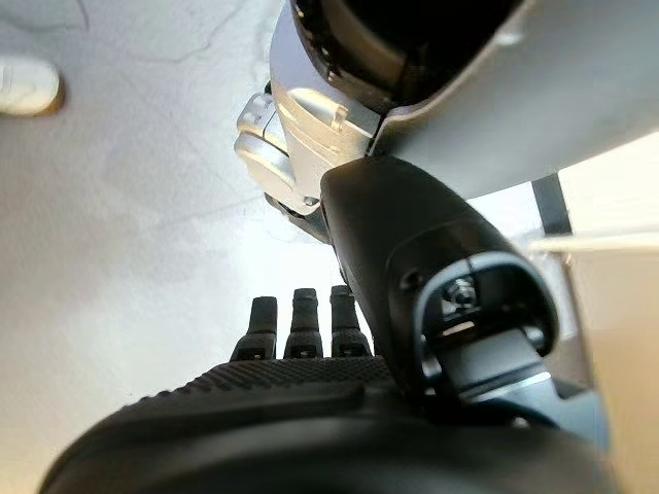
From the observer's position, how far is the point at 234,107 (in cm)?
65.7

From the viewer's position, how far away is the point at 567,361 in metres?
0.833

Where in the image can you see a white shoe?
[26,87]

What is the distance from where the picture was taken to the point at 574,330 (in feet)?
2.722
